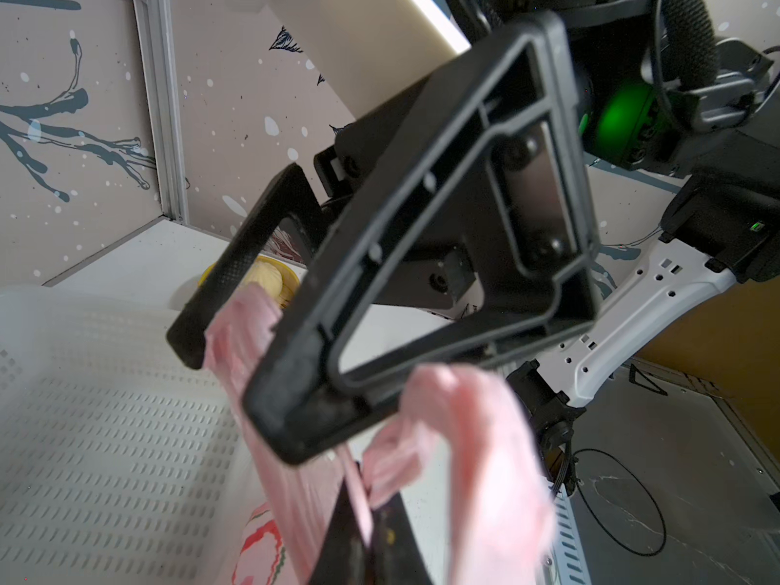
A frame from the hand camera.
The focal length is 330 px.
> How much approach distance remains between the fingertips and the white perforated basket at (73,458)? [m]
0.18 m.
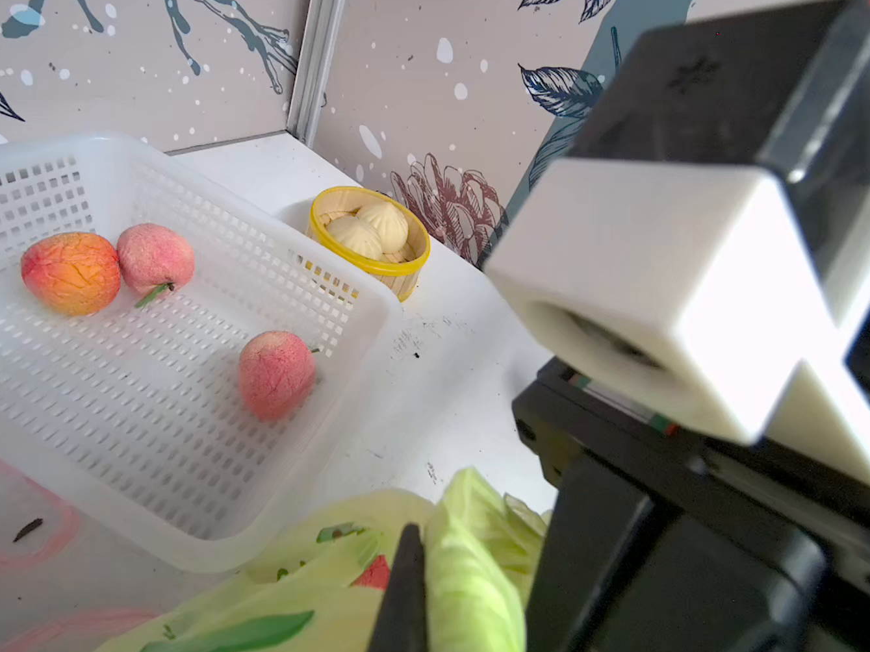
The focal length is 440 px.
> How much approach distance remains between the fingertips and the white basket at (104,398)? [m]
0.21 m.
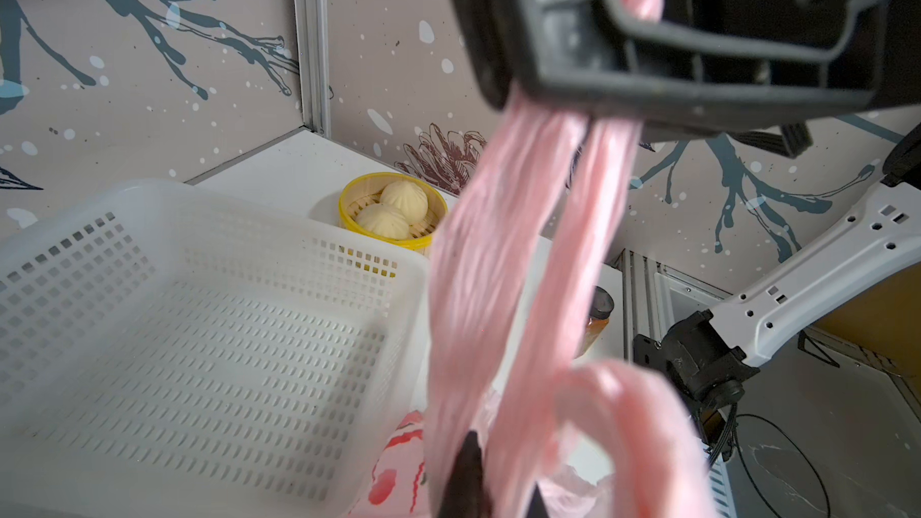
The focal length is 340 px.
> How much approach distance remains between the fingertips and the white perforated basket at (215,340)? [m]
0.23 m.
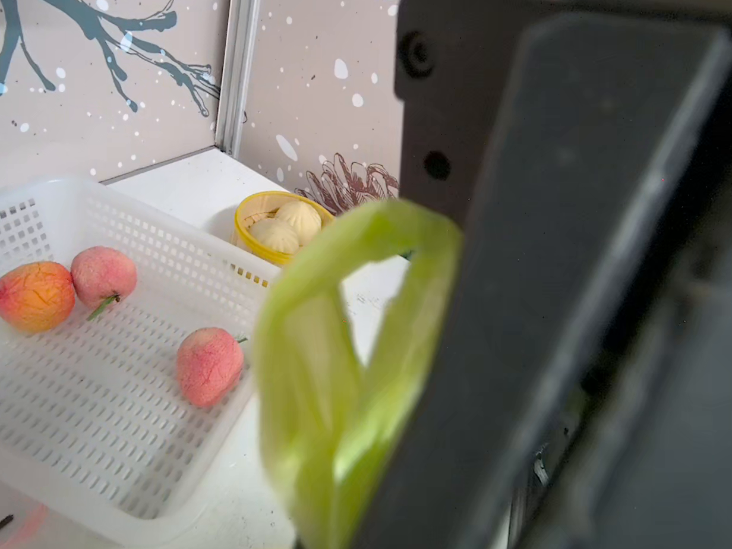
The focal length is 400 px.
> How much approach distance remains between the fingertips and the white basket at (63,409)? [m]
0.20 m.
